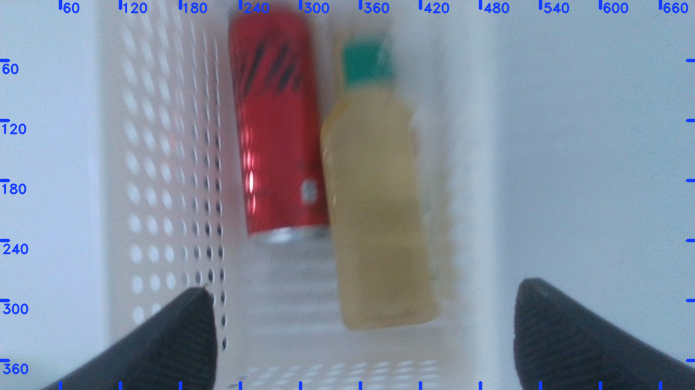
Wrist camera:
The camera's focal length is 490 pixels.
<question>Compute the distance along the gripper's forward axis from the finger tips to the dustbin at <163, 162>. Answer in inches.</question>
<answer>about 6.6 in</answer>
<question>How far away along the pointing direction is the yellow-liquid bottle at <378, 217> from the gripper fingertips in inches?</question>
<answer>about 5.9 in</answer>
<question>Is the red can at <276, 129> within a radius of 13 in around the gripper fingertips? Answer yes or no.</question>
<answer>yes</answer>
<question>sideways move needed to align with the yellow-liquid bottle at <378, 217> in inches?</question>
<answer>right 0.5 in</answer>
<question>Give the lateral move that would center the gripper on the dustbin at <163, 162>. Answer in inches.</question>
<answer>left 4.3 in</answer>
